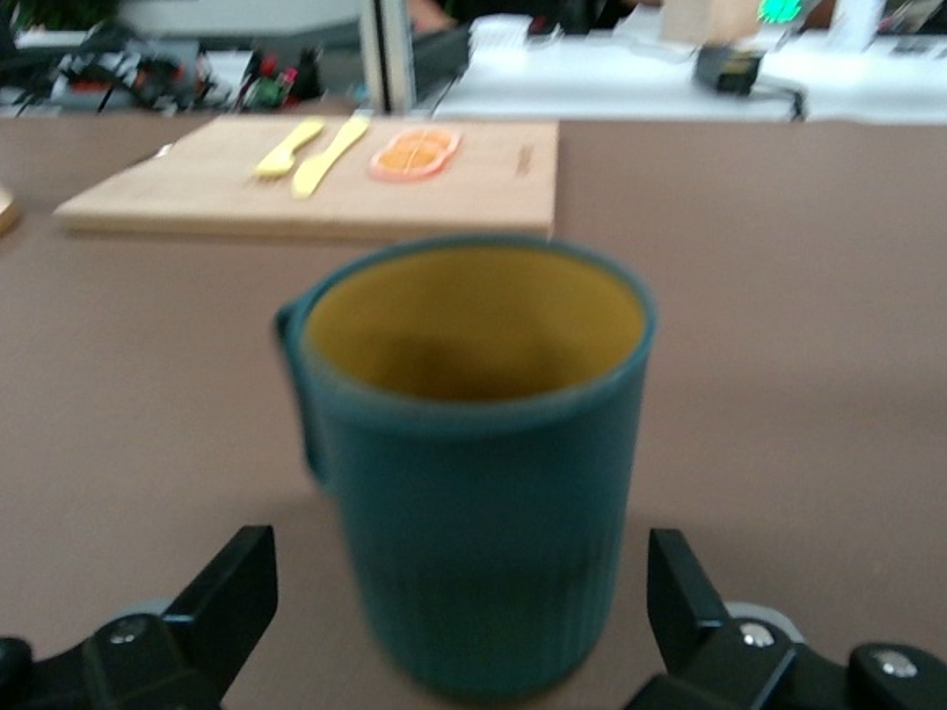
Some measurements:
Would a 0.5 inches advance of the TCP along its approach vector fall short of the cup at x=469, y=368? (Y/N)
Y

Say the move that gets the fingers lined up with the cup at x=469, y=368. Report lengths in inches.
0.0 to the right, 1.9 up

